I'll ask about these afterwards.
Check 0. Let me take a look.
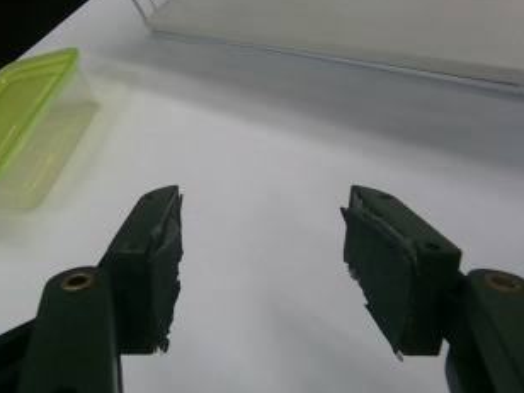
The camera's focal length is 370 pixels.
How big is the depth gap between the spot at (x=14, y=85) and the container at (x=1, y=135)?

approx. 2 inches

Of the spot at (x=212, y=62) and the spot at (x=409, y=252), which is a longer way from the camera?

the spot at (x=212, y=62)

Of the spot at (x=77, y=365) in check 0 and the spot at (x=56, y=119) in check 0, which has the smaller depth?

the spot at (x=77, y=365) in check 0

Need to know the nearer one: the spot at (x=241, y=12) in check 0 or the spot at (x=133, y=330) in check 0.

the spot at (x=133, y=330) in check 0

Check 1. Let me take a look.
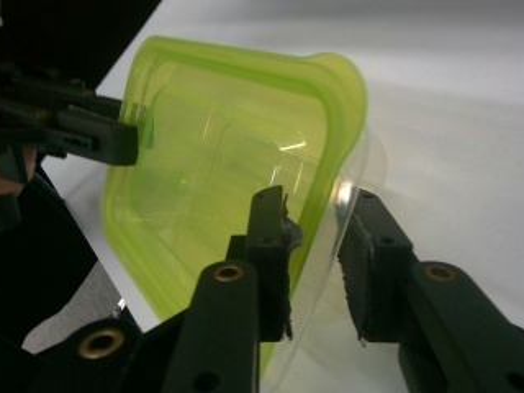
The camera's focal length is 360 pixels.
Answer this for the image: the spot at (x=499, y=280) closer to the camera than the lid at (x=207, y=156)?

yes

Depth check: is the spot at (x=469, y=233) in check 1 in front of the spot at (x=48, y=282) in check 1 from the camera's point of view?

yes

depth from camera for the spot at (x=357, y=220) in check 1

approx. 3 inches

